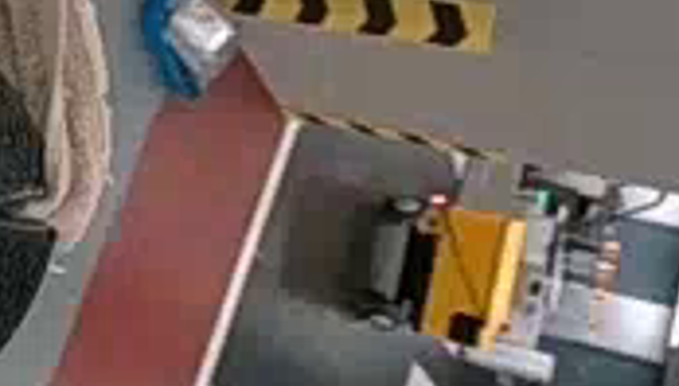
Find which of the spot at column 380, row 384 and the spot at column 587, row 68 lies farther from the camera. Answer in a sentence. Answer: The spot at column 380, row 384, it's more distant.
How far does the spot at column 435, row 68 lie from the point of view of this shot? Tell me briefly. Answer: Depth: 233 cm.
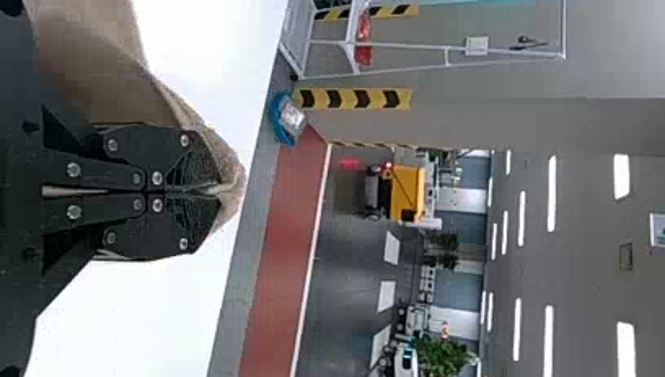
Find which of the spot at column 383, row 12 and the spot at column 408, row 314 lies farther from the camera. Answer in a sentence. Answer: The spot at column 408, row 314, it's more distant.
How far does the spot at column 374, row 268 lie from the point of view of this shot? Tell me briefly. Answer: Depth: 562 cm.
